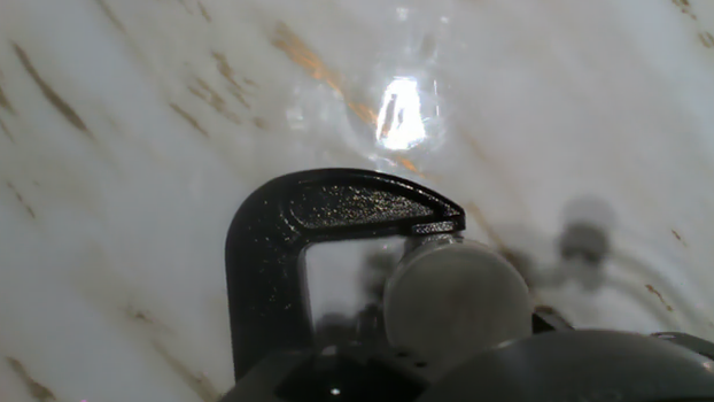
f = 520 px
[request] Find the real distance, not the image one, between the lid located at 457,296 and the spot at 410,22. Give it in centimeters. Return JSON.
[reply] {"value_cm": 16.7}
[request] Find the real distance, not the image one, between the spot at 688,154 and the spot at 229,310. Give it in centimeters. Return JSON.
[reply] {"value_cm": 27.9}
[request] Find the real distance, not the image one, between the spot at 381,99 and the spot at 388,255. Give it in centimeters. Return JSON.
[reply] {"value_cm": 9.3}
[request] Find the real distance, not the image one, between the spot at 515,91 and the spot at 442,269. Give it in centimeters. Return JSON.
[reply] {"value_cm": 13.5}
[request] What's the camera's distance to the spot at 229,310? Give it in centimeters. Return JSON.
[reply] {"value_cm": 30.1}
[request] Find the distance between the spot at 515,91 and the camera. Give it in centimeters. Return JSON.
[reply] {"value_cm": 30.1}
